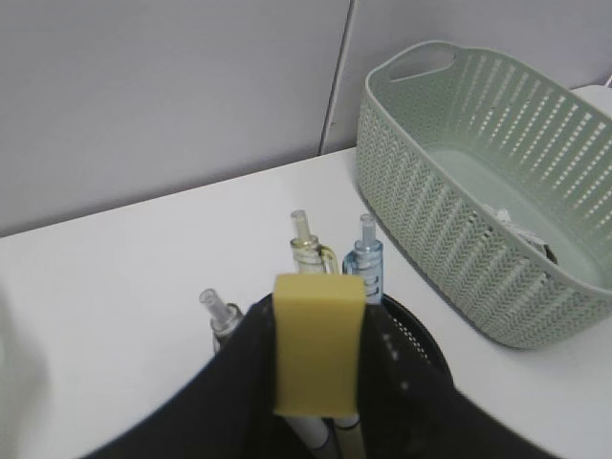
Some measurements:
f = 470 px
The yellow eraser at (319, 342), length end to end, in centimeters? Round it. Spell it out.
Three centimetres.

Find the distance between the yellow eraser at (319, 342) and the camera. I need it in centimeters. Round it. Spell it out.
Ten centimetres.

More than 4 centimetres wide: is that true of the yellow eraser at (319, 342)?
No.

